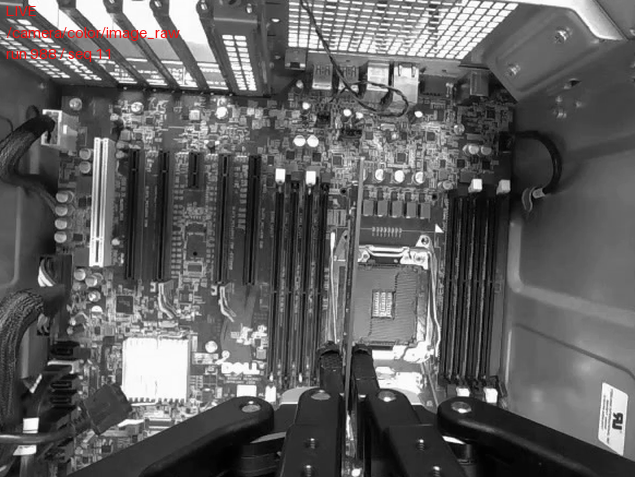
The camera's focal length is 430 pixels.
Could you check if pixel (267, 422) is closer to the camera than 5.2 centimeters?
No

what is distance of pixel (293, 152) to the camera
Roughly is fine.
30 centimeters

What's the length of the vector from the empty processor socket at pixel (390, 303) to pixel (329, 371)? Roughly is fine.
18 centimeters

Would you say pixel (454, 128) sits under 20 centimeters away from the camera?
No

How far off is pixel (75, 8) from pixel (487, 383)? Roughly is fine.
33 centimeters

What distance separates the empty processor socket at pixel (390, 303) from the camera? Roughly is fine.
31 centimeters

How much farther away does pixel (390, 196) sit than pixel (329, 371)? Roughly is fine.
17 centimeters

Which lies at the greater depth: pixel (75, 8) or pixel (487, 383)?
Pixel (487, 383)

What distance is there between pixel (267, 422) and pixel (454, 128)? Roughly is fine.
27 centimeters

